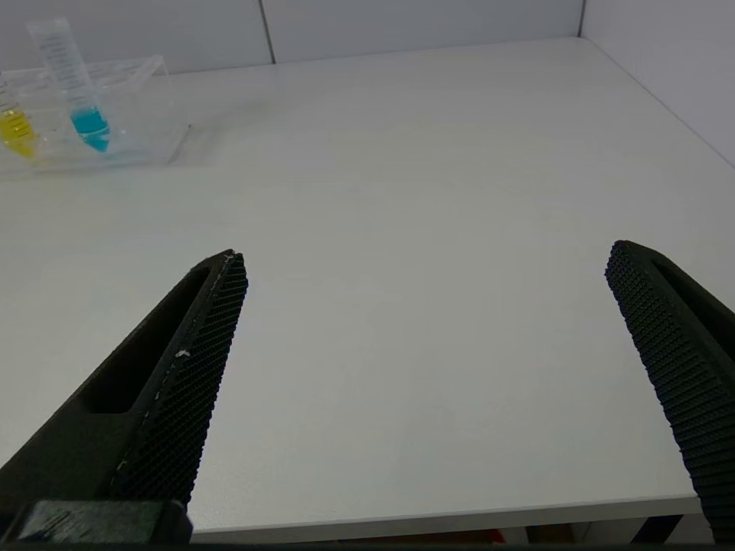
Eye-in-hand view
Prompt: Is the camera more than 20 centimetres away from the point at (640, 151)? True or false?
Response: true

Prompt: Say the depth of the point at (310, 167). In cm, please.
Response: about 47.3 centimetres

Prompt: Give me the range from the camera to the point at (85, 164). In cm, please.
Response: about 50.5 centimetres

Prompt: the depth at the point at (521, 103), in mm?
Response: about 535 millimetres

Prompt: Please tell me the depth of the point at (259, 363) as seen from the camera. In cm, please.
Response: about 30.1 centimetres

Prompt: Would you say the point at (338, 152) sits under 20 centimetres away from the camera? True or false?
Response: false

